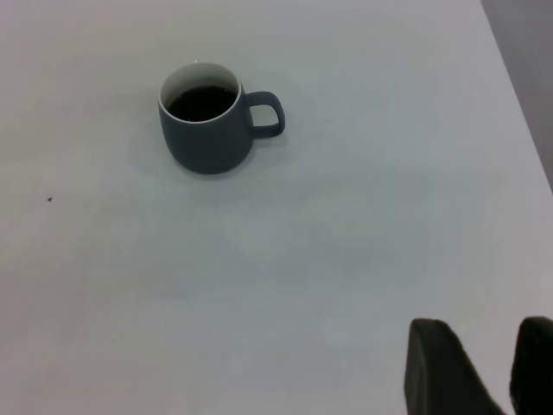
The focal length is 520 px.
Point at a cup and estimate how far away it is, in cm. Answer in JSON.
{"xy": [208, 143], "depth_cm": 52.7}
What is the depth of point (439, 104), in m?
0.63
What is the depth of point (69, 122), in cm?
61.4
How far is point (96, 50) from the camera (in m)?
0.68
